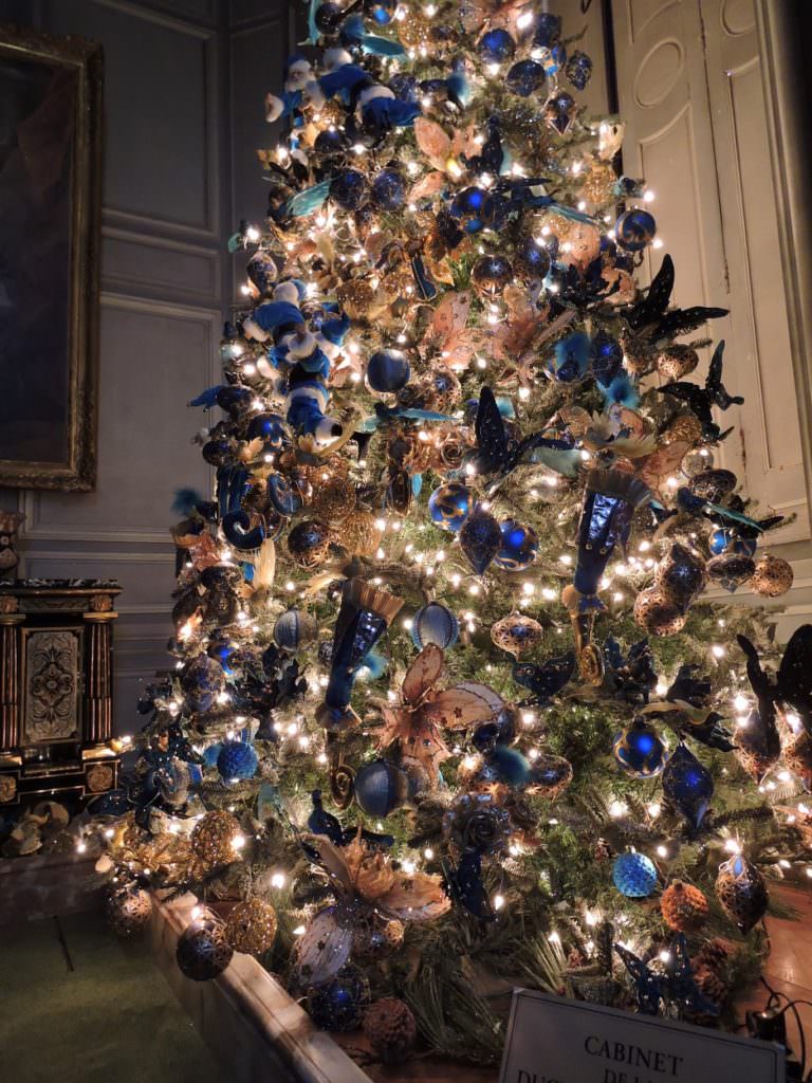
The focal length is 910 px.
- lens-to-surface at x=293, y=748 distance: 5ft
- line length the glittered ornament at pixel x=687, y=785 to the surface at x=293, y=748: 2ft
- depth offset the surface at x=422, y=19 relative to the glittered ornament at pixel x=687, y=785: 2ft
- the iridescent sphere ornament at pixel x=203, y=950 distance to camera: 4ft
- camera depth of the surface at x=658, y=355: 5ft
- the surface at x=809, y=85 distance to camera: 6ft
